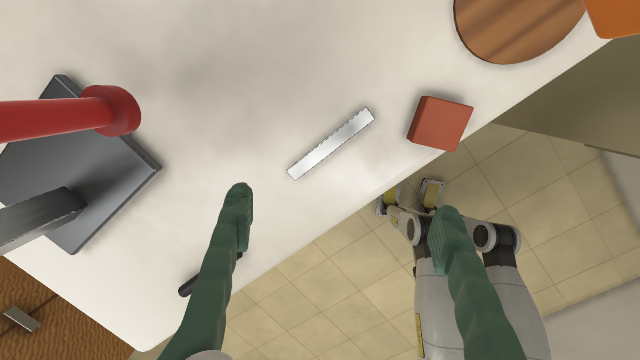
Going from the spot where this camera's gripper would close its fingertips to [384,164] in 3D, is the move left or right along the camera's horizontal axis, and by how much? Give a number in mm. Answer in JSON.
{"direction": "right", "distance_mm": 49}

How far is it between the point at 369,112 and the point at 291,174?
0.096 m

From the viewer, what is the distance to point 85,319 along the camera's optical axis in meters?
1.075

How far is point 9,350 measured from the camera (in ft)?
2.859

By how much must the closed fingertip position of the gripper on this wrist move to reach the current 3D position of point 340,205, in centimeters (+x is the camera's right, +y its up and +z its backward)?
(0.7, -0.4, -8.6)

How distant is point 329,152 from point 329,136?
0.015 m

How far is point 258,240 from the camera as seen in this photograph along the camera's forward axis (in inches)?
11.15

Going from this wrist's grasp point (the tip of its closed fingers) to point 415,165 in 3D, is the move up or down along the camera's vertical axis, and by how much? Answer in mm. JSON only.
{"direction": "up", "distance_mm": 38}

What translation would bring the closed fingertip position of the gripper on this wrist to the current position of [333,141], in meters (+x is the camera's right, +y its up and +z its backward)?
(-0.002, 0.060, -0.056)

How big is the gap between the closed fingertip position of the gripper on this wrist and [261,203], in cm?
12.1

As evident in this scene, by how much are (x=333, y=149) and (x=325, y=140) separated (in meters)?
0.012

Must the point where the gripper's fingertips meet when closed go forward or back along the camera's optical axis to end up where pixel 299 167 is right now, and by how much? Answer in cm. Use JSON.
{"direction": "forward", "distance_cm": 6.8}

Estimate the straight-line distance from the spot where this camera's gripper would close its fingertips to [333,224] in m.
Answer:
0.101

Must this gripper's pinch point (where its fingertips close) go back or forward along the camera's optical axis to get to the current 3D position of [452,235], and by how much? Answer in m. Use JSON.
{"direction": "back", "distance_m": 0.039}

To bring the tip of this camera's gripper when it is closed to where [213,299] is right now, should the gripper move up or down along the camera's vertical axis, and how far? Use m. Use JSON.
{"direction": "down", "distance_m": 0.017}

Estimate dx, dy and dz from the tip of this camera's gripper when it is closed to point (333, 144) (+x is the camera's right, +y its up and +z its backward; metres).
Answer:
(-0.002, 0.058, -0.057)

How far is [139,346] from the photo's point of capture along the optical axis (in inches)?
14.36

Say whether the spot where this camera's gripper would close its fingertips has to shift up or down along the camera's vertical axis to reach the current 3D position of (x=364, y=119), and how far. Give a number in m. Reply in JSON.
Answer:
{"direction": "up", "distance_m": 0.079}

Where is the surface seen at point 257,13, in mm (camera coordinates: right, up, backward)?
(-52, 139, -203)

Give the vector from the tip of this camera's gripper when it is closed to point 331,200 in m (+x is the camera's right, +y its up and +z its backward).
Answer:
(-0.003, 0.002, -0.085)
